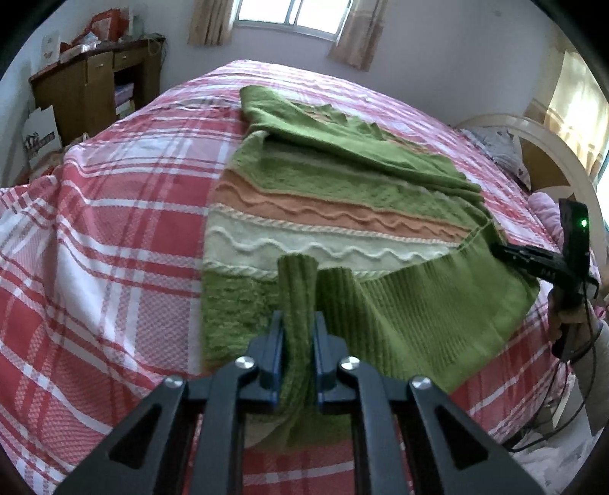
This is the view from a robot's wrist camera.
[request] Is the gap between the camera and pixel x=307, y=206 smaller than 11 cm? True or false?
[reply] false
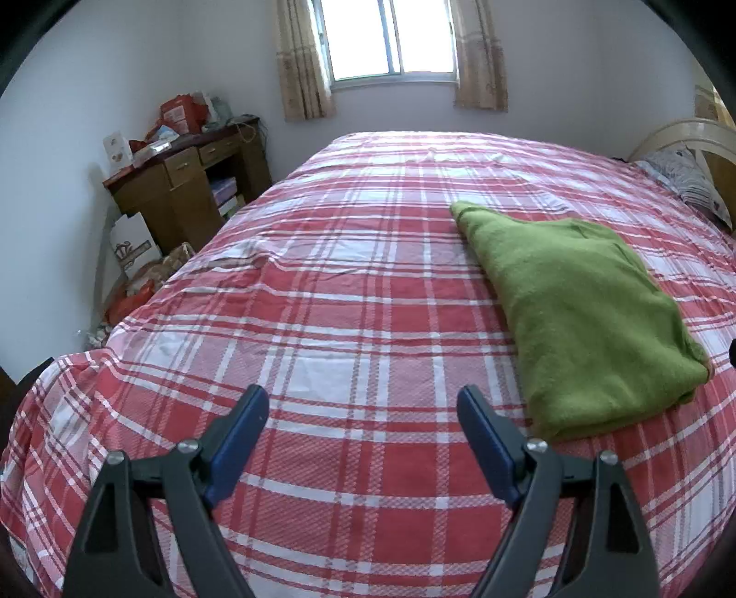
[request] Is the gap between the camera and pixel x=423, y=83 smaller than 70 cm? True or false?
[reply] false
